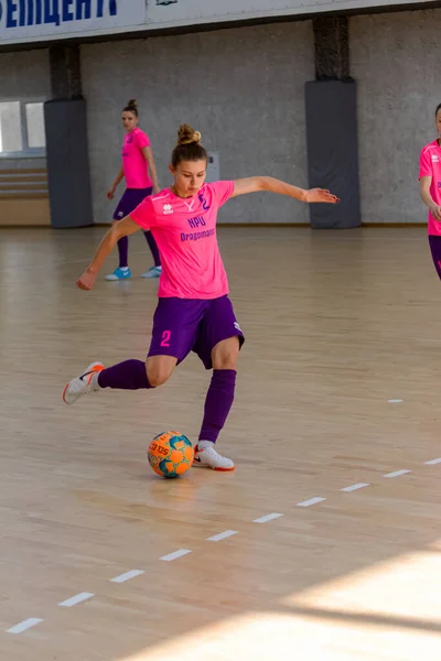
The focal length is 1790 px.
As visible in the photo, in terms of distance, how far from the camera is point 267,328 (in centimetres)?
1397

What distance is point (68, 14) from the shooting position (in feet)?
96.8

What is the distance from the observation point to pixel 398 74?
87.0 ft

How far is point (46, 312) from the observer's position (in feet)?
54.1

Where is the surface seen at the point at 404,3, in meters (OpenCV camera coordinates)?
(2.45, -4.37, 23.94)

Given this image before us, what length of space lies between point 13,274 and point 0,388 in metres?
10.3

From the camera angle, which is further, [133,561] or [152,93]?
[152,93]

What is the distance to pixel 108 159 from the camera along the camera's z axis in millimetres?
32444

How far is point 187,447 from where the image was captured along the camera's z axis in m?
7.93

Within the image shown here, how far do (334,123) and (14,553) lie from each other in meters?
21.3

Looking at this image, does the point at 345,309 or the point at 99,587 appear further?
the point at 345,309

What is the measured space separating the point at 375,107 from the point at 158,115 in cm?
508

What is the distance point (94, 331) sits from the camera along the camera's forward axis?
47.5 ft

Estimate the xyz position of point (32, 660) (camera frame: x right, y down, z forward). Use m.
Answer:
(-0.52, 0.91, 4.91)

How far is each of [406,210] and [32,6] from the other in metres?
7.60

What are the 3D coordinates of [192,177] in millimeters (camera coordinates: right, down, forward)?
(-122, -662, 7764)

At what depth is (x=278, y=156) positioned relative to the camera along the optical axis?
95.5ft

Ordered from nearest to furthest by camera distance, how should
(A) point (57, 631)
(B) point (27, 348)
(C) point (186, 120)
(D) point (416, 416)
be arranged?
(A) point (57, 631)
(D) point (416, 416)
(B) point (27, 348)
(C) point (186, 120)

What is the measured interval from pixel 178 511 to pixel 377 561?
4.29 feet

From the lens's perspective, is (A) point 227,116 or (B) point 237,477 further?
(A) point 227,116

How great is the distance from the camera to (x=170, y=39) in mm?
30188

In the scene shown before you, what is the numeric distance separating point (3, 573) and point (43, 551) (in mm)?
346

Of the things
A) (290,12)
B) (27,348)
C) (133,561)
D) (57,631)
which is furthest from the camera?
(290,12)
